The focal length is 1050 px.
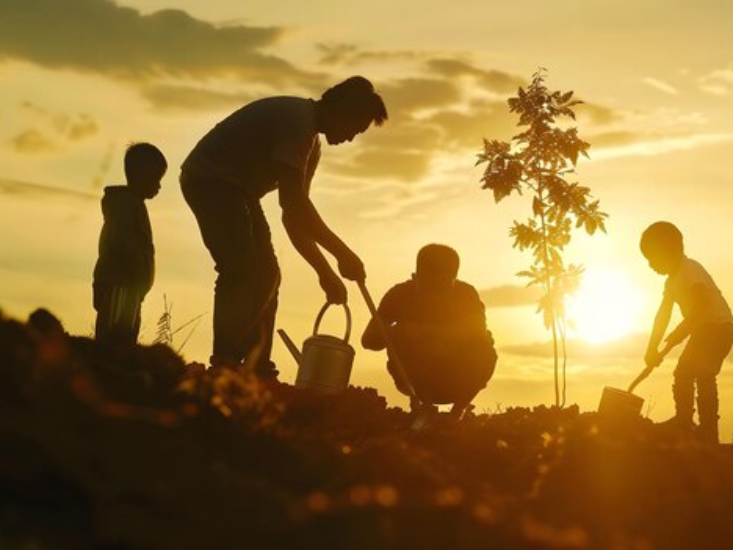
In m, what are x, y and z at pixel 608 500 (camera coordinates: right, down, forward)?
(0.89, 0.83, 3.83)

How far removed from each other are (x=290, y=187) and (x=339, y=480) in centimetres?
344

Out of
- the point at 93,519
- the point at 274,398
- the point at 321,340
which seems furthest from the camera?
the point at 321,340

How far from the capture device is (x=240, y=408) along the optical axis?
413 cm

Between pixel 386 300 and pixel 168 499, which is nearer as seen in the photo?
pixel 168 499

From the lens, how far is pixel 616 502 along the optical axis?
12.6 feet

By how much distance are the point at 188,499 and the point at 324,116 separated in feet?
14.1

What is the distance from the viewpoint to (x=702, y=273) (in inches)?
367

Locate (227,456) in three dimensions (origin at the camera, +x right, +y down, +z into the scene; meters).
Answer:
(-0.45, 0.60, 3.48)

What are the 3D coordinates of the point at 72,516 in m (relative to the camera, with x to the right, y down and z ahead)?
(-0.75, 0.61, 2.71)

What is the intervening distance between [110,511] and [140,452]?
34 cm

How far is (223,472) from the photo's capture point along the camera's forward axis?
2.95 m

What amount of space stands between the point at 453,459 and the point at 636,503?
0.82 meters

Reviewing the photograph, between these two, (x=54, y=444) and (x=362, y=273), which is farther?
(x=362, y=273)

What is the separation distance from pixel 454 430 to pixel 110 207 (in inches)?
138

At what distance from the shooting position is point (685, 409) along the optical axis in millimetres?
9303

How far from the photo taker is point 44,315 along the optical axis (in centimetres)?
525

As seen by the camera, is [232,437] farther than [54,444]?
Yes

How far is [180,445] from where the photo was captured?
317cm

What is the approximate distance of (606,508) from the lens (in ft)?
12.3

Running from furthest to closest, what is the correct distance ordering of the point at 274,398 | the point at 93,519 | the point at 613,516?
1. the point at 274,398
2. the point at 613,516
3. the point at 93,519

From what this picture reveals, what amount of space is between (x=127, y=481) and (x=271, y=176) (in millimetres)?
4387

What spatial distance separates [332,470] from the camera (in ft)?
11.6
